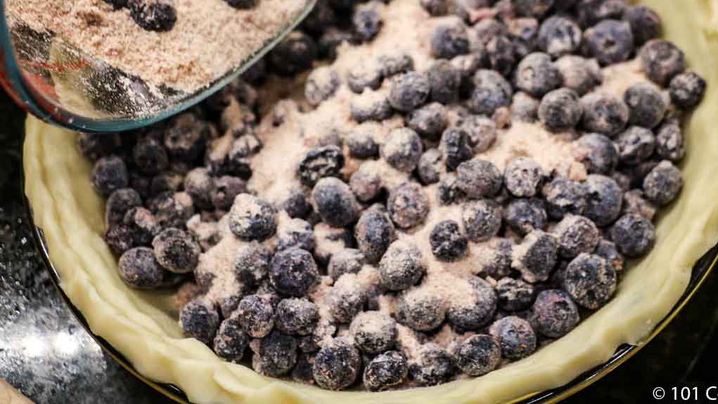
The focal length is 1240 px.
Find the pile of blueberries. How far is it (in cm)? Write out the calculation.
Location: (468, 77)
Opposite edges: (130, 283), (678, 51)
Size in the image = √((678 - 130)² + (283 - 51)²) = 595 px
Physical size ≈ 19.1 cm
Distance from the camera = focal length × physical size / size in the image = 1240 × 19.1 / 595 = 39.8 cm
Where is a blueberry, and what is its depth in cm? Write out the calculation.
Location: (590, 281)
Opposite edges: (581, 254), (600, 307)
Size in the image = √((600 - 581)² + (307 - 254)²) = 56 px
Physical size ≈ 1.7 cm
Distance from the camera = focal length × physical size / size in the image = 1240 × 1.7 / 56 = 37.6 cm
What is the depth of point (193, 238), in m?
0.392
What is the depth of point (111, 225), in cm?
39.7
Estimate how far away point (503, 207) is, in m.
0.394
